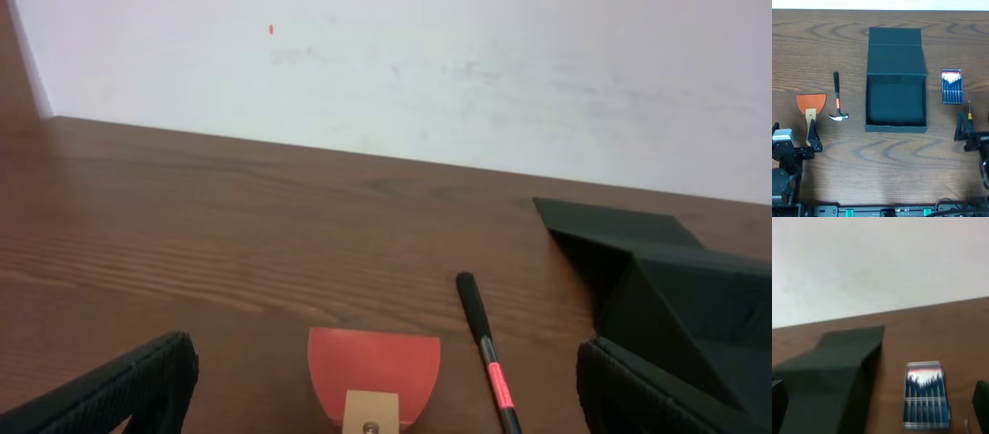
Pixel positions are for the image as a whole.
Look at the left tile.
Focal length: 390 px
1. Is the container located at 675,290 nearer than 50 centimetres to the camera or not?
yes
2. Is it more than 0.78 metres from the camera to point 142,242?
no
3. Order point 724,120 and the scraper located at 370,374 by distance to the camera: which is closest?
the scraper located at 370,374
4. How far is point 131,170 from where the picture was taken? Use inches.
19.9 inches
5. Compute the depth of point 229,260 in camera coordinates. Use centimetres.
37.4 centimetres
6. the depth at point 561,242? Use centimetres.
45.9 centimetres
